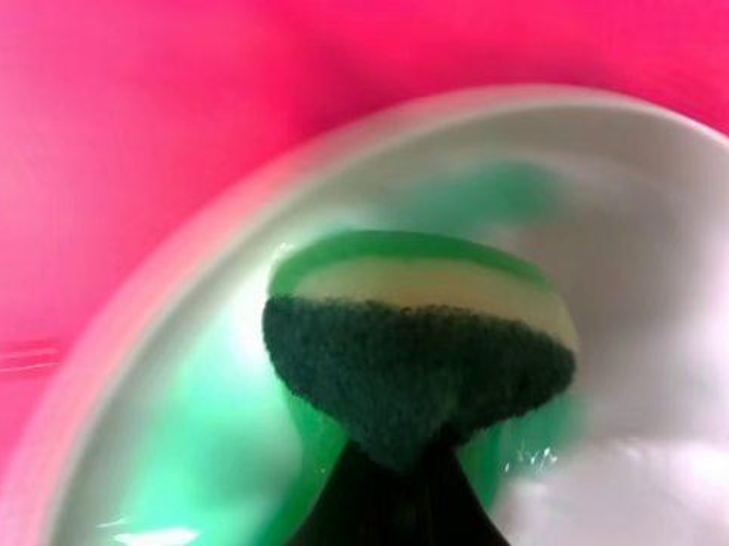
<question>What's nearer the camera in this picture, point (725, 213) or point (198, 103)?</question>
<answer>point (198, 103)</answer>
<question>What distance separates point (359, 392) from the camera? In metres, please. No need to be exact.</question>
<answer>0.08 m</answer>
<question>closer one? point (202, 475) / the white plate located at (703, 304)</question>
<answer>point (202, 475)</answer>
